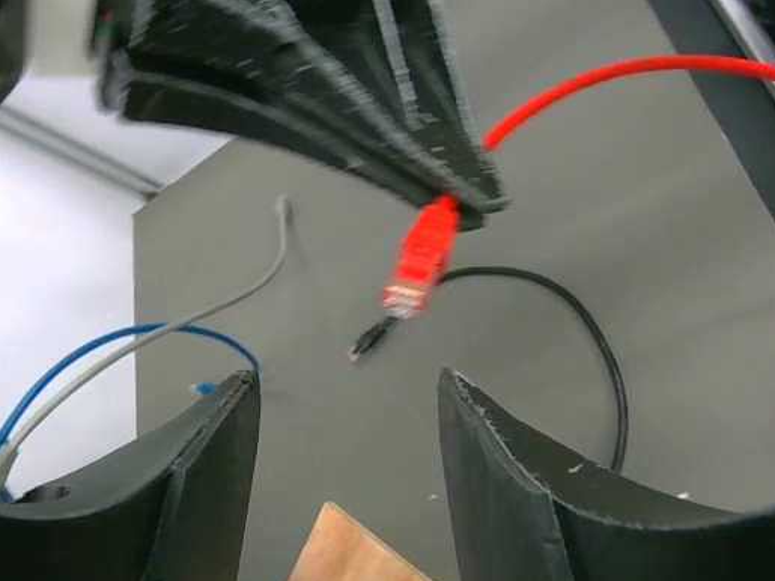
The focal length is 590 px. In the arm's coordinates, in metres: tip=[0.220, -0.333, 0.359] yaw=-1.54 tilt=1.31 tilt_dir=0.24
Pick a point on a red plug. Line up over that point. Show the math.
Red plug: pixel (428, 243)
Spot straight below the gripper: (666, 478)
Gap right in the image ≈ 0.018 m (as if seen from straight overhead; perspective puts the point's pixel left of the landing spot)
Gap up in the image ≈ 0.040 m
Image right, in the arm's axes = (cos(yaw), sin(yaw)) = (cos(-1.54), sin(-1.54)) = (0.031, -1.000)
Image up, in the arm's axes = (-sin(yaw), cos(yaw)) = (1.000, 0.031)
Move = gap right × image right + gap up × image up = 0.018 × (0.031, -1.000) + 0.040 × (1.000, 0.031) = (0.041, -0.017) m
Target = tip + move = (0.220, -0.333) + (0.041, -0.017) = (0.261, -0.350) m
Distance to move = √(0.041² + (-0.017)²) = 0.044 m
Lined up before the move (within 0.02 m)? 0.044 ≥ 0.02, so no
